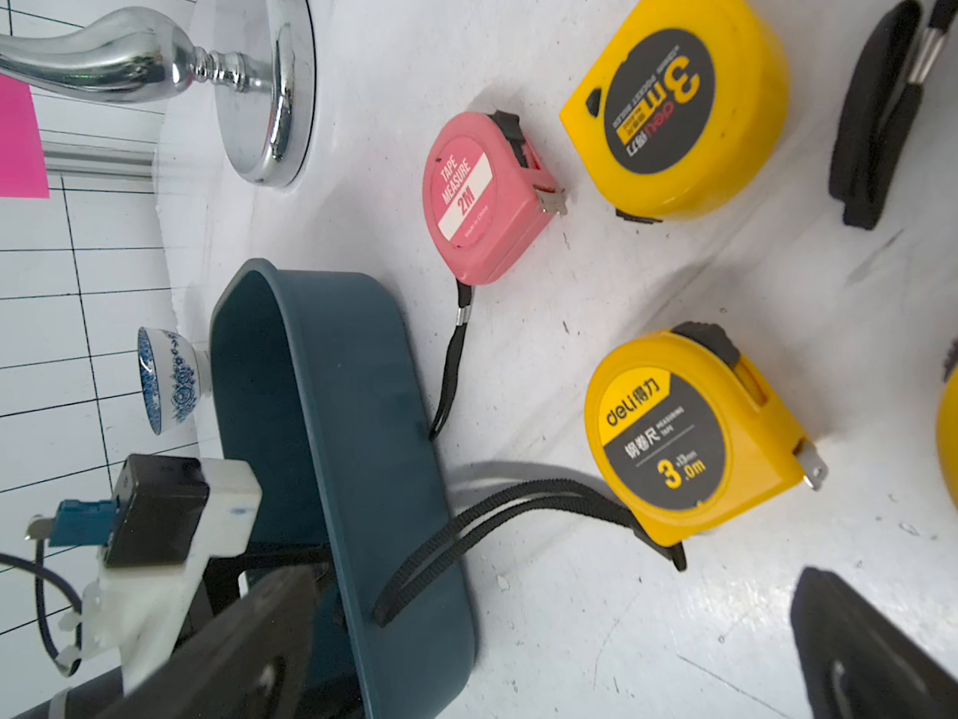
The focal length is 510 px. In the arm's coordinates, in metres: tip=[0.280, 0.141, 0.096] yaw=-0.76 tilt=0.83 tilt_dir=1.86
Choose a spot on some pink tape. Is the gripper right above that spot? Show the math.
Pink tape: pixel (483, 203)
Where the gripper would land: (707, 496)
Offset right in the picture ≈ -0.096 m
Offset up in the picture ≈ 0.081 m
Picture right, in the arm's axes = (cos(yaw), sin(yaw)) = (cos(-0.76), sin(-0.76)) = (0.725, -0.689)
Picture up, in the arm's axes = (-sin(yaw), cos(yaw)) = (0.689, 0.725)
Move = offset right × picture right + offset up × picture up = -0.096 × (0.725, -0.689) + 0.081 × (0.689, 0.725) = (-0.014, 0.125) m
New position = tip + move = (0.280, 0.141) + (-0.014, 0.125) = (0.266, 0.266) m
Length of the move = √((-0.014)² + 0.125²) = 0.126 m
Lined up (within 0.02 m)? 0.126 ≥ 0.02, so no
